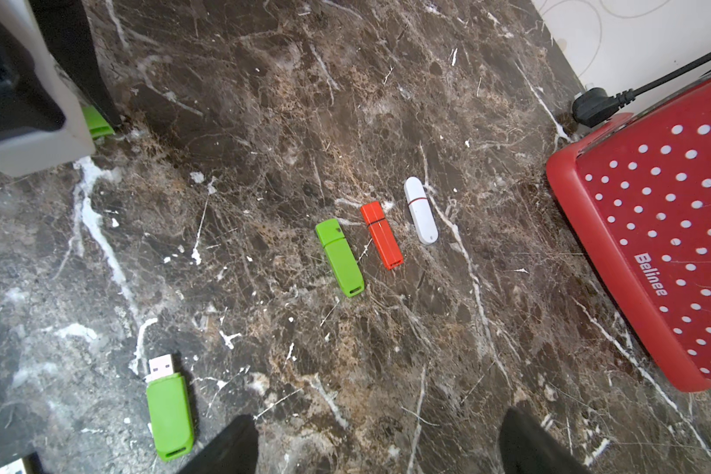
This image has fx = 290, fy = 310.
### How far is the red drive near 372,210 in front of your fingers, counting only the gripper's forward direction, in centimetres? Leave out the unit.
17.8

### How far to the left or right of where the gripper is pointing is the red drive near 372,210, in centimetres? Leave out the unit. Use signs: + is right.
-1.0

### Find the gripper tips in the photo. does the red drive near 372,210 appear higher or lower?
higher

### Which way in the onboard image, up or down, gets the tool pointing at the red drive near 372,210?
up

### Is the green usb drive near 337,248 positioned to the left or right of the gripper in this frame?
left

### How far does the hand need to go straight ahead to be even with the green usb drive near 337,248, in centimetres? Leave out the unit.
14.7

